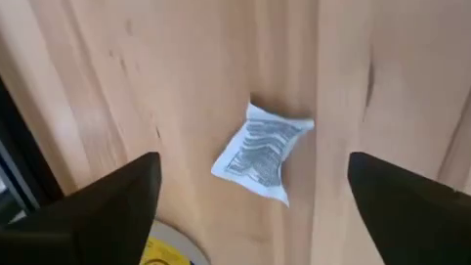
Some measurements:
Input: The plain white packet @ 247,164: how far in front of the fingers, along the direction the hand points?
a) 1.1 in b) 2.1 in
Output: b
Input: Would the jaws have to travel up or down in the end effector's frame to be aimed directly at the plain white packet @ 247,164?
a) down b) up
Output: a
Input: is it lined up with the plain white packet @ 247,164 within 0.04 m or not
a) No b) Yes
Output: b
